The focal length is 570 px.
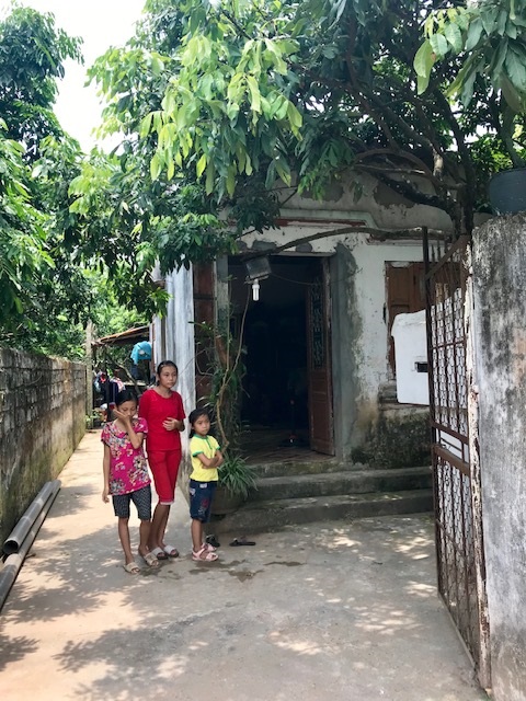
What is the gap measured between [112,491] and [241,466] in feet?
4.73

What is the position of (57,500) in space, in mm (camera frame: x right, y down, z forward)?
(-2634, 1917, 7367)

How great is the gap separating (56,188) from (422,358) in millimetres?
3846

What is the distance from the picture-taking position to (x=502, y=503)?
2.48m

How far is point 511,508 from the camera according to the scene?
8.00 feet

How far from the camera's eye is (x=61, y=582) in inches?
174

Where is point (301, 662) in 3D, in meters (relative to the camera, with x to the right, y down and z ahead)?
(0.21, 1.66, 3.05)

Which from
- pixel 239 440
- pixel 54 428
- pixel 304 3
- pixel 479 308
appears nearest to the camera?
pixel 479 308

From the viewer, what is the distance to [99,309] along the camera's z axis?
1135 centimetres

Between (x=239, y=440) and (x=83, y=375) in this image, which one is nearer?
(x=239, y=440)

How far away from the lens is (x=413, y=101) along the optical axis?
15.0ft

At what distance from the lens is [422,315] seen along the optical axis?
3.94 meters

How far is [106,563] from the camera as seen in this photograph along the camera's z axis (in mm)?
4824

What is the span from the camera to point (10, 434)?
5.32 meters

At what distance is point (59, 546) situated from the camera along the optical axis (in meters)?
5.40

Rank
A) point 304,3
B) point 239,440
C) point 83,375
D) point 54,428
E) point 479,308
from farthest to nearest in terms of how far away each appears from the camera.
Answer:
point 83,375, point 54,428, point 239,440, point 304,3, point 479,308

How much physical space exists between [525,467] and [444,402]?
1061mm

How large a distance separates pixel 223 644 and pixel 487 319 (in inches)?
90.7

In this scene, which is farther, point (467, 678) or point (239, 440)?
point (239, 440)

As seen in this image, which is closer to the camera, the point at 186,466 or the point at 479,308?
the point at 479,308

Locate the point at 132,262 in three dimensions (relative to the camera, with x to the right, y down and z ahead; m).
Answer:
(-1.52, -1.02, 6.68)

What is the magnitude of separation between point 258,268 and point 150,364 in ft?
31.6

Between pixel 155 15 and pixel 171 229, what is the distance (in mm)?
1876
